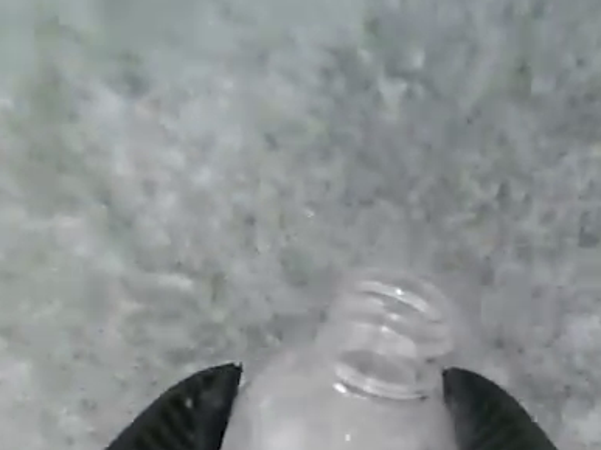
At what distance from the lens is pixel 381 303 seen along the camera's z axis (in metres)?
0.145

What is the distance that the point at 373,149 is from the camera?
5.44 inches

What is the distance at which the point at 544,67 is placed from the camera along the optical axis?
131mm

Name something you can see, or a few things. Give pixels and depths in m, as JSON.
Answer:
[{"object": "uncapped bottle", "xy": [350, 444], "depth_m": 0.146}]

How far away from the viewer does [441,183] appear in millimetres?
140

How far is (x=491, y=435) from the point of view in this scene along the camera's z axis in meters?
0.109

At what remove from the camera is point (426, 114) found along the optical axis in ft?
0.444

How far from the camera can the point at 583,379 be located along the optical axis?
15.1 centimetres

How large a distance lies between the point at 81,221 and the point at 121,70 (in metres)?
0.031

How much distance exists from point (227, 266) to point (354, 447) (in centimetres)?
4.7

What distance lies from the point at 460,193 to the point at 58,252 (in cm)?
8.3

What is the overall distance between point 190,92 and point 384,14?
3.9 centimetres

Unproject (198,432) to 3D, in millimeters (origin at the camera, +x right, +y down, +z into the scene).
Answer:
(-16, 33, 110)

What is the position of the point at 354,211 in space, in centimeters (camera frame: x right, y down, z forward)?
(1.1, -0.3, 14.2)

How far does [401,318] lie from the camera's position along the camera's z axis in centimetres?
14.4
